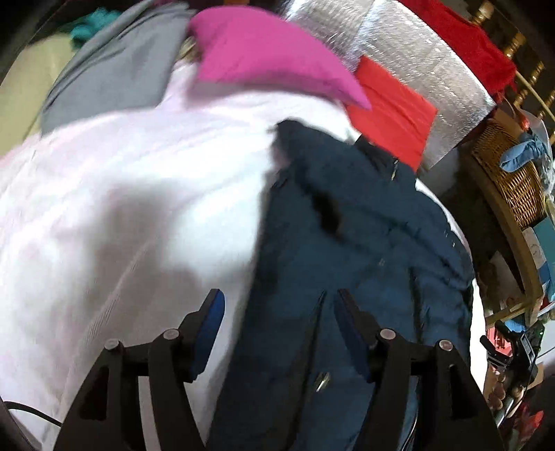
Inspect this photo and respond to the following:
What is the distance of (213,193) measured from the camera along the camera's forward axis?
23.5 cm

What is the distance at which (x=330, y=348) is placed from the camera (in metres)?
0.168

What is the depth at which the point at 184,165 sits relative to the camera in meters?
0.241

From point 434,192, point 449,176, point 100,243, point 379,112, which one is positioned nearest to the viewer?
point 100,243

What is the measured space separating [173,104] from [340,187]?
1.180 feet

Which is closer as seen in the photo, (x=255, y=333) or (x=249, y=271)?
(x=255, y=333)

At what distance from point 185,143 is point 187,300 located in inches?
8.74

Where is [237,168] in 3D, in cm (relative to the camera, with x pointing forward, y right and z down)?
(27.4, -5.3, -9.3)

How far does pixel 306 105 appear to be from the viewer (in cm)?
41.8

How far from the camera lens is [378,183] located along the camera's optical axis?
0.952 feet

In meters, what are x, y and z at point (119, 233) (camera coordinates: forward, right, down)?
(0.166, -0.153, -0.003)

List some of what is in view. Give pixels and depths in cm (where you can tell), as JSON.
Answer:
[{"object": "grey garment", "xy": [114, 72]}, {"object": "jacket", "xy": [347, 222]}, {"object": "magenta pillow", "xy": [271, 56], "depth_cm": 27.5}, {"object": "silver mat", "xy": [426, 69]}, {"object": "red cloth", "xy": [392, 107], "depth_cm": 61.9}, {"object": "bedspread", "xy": [114, 194], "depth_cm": 18.2}]

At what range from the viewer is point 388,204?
0.277 m

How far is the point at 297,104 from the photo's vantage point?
0.412 meters

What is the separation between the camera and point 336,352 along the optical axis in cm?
16.6

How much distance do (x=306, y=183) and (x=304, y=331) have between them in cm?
18.7

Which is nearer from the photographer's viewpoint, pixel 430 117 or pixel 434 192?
pixel 430 117

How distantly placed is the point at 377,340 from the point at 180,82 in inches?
20.35
